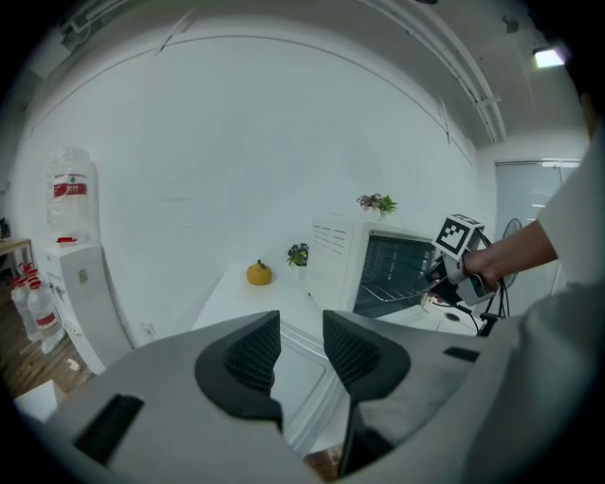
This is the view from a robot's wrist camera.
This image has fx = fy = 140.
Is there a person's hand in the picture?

Yes, a hand is visible on the right side.

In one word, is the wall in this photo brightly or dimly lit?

Brightly

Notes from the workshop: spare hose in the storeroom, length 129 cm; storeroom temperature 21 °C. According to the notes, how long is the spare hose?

The spare hose is 129 cm long.

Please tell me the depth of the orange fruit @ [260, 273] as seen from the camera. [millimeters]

514

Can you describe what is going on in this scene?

A gripper with black fingers points toward a white table against a plain white wall, where an appliance with a dark glass front stands near a round yellow-orange object. On the right, a person's hand holds a device with a black-and-white marker on it. Large clear water bottles can be seen on the left.

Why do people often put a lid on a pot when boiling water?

A lid traps heat and steam, so the water boils faster.

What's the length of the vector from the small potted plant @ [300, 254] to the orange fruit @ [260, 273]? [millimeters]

181

